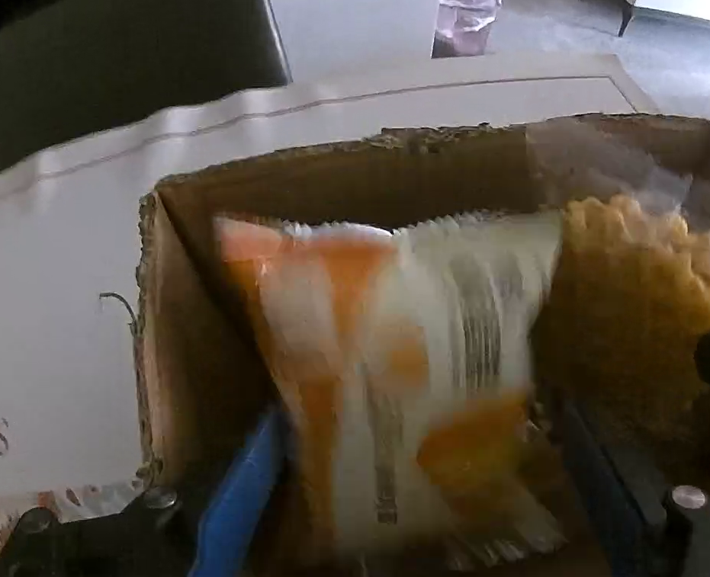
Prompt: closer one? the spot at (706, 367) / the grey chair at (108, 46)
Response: The spot at (706, 367)

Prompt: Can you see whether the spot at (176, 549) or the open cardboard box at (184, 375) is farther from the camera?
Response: The open cardboard box at (184, 375)

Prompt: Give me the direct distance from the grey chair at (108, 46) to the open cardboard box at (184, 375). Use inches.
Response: 14.2 inches

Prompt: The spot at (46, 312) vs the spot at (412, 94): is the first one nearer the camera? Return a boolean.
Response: True

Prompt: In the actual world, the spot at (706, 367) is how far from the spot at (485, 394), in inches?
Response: 2.7 inches

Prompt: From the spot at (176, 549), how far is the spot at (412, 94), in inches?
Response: 14.7 inches

